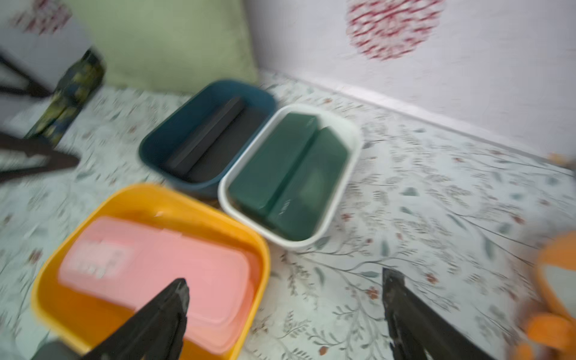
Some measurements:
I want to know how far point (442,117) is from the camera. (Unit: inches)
19.3 in
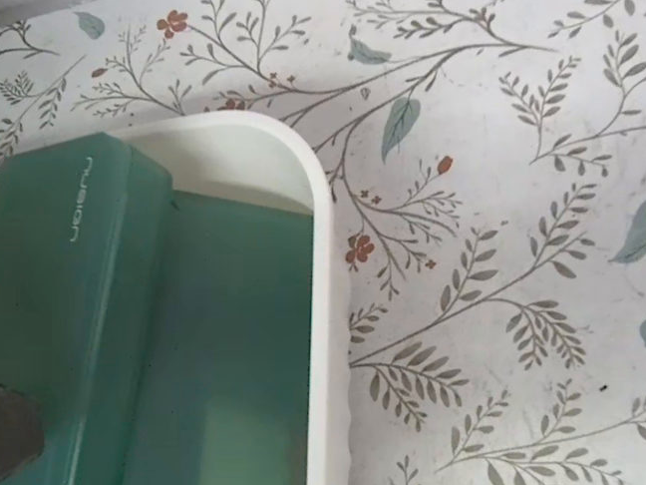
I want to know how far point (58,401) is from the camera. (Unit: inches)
9.0 in
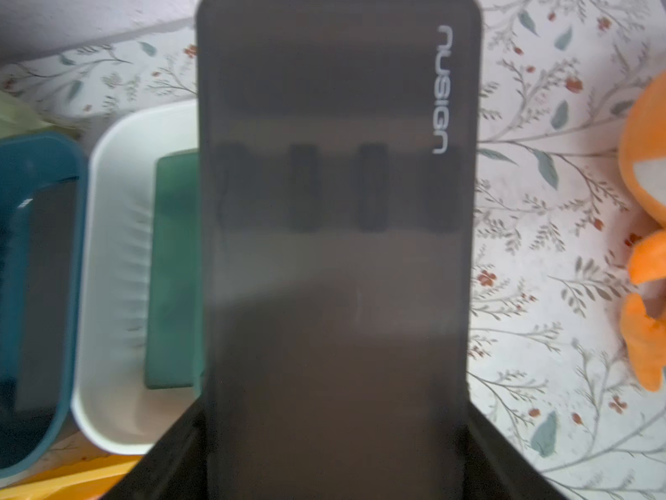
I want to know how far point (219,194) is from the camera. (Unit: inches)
2.8 in
